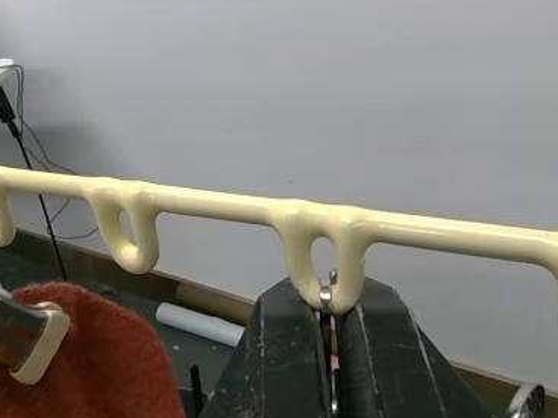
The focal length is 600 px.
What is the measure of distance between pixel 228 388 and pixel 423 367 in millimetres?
24

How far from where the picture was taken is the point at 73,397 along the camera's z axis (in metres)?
0.130

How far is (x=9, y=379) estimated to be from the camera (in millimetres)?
127

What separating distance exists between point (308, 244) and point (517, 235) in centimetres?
2.9

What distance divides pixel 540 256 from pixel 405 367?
0.080 ft

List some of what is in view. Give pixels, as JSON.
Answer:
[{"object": "metal clip", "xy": [334, 393]}]

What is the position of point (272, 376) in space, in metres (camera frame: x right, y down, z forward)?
(-0.001, 0.020, 0.069)

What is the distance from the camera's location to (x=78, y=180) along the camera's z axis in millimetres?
103

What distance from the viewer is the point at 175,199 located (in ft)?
0.318

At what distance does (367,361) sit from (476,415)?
1.4 centimetres

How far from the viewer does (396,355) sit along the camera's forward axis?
0.073m

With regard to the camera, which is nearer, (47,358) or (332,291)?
(332,291)

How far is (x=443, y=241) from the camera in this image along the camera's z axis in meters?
0.082

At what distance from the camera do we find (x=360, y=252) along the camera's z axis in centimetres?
8.4

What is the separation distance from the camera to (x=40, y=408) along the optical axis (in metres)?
0.129

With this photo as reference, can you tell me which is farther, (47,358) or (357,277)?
(47,358)

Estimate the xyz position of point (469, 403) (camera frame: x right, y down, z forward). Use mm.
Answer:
(22, 22, 67)
